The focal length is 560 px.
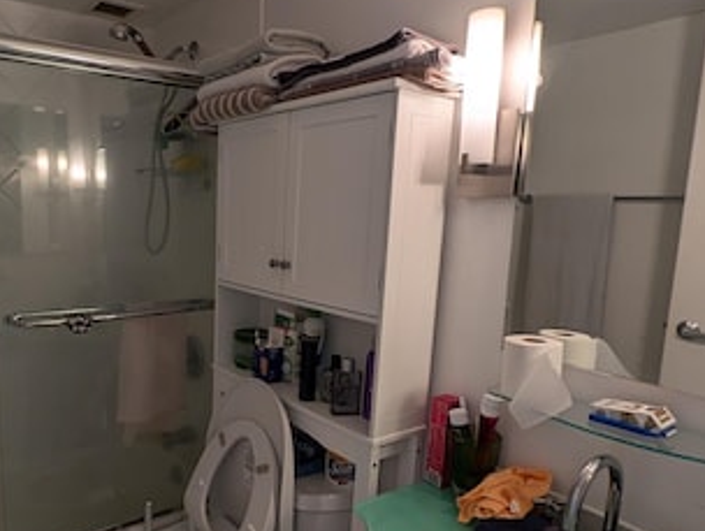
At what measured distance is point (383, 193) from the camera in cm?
124

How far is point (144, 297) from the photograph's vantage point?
1858 mm

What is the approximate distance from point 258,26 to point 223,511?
5.19ft

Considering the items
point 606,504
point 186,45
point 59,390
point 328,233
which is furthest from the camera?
point 186,45

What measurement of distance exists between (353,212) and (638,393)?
2.13 ft

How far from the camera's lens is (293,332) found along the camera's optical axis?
5.35 feet

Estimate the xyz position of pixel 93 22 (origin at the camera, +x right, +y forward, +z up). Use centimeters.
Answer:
(-108, 219, 100)

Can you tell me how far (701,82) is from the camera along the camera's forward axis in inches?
42.5

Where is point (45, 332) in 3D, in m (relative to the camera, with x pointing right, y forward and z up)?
(-1.00, 1.63, -0.22)

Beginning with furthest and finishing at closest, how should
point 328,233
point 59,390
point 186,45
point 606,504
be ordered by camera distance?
point 186,45 → point 59,390 → point 328,233 → point 606,504

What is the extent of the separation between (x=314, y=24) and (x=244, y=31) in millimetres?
355

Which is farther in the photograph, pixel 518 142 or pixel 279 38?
pixel 279 38

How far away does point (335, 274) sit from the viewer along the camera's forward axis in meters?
1.34

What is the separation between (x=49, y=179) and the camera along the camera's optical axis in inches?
64.6

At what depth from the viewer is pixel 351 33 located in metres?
1.63

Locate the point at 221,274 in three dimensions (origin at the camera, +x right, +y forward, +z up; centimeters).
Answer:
(-42, 169, -3)

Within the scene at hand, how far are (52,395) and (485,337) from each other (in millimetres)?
1350

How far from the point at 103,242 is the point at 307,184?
0.82 m

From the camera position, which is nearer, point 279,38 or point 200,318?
point 279,38

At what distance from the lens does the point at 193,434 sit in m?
1.99

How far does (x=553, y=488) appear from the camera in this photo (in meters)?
1.27

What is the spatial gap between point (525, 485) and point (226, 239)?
3.33 feet

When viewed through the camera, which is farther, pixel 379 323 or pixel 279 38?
pixel 279 38
